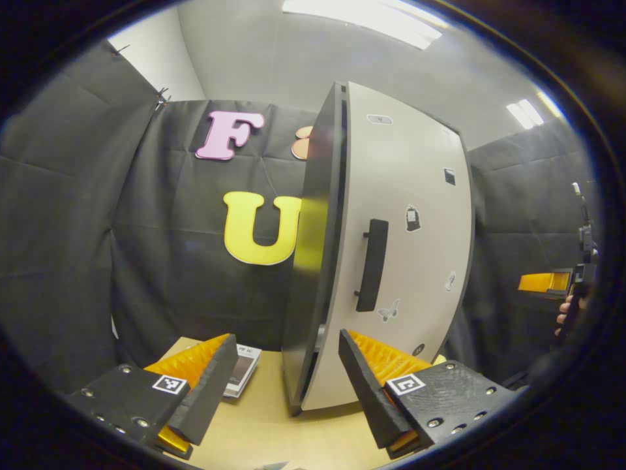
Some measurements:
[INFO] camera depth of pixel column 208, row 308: 28.6 inches
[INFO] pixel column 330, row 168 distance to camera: 13.9 inches
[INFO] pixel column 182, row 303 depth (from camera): 27.4 inches
